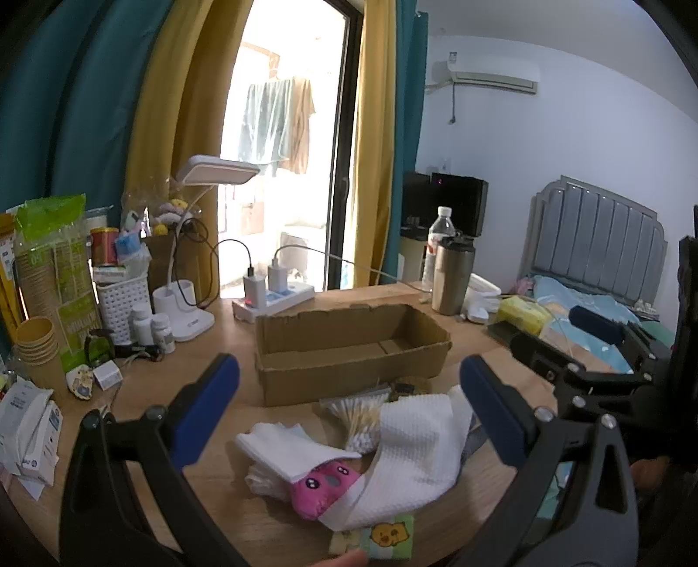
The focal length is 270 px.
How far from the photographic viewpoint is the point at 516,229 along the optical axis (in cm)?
188.6

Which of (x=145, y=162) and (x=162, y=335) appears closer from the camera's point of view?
(x=162, y=335)

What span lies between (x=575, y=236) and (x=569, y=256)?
0.578ft

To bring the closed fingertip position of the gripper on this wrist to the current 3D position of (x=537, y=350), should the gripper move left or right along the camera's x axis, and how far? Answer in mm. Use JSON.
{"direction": "right", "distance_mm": 107}

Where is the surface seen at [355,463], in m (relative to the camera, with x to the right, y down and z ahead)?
(0.009, 0.188, 0.232)

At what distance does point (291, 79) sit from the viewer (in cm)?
140.7

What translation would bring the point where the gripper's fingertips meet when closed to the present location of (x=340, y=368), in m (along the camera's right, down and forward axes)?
(-0.008, 0.064, 0.165)

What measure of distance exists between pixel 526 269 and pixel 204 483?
7.840 ft

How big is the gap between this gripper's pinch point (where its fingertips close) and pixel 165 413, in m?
0.089

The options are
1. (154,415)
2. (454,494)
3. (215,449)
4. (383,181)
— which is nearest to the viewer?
(154,415)

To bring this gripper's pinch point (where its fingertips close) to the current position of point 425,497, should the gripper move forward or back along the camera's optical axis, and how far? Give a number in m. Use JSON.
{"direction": "forward", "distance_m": 0.032}

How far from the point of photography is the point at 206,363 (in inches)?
13.97

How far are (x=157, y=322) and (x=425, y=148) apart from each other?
2359 mm

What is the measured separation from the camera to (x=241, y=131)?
5.132ft

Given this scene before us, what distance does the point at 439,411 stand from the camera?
0.237 m

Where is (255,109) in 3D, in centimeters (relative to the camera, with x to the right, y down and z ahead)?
(-63.6, -120.3, 150.0)

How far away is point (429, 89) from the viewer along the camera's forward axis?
6.160 ft

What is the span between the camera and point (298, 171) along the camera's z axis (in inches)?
66.06

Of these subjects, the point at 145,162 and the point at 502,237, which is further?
the point at 502,237

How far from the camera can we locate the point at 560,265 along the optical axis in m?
1.691

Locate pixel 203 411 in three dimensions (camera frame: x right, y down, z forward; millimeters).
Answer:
(-51, 46, 77)

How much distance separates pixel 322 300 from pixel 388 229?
777 mm

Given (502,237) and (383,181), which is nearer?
(383,181)

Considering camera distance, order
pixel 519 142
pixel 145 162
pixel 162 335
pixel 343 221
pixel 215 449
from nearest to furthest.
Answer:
pixel 215 449, pixel 162 335, pixel 145 162, pixel 343 221, pixel 519 142

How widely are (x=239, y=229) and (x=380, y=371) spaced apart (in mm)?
2109

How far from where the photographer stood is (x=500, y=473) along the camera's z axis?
0.202 metres

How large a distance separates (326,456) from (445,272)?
0.448m
